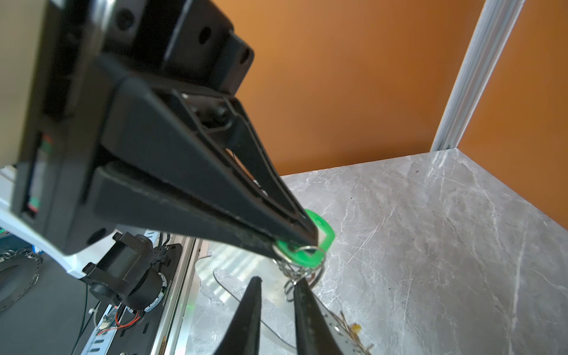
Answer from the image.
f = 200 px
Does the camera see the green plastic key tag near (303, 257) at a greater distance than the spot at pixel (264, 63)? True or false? false
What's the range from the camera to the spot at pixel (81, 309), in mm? Roughly 386mm from the viewpoint.
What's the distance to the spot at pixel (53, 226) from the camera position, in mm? The depth is 70mm.
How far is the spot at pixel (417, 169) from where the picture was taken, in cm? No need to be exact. It's 54cm away.
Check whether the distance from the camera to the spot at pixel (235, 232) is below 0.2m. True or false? true
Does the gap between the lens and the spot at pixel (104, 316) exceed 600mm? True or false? false
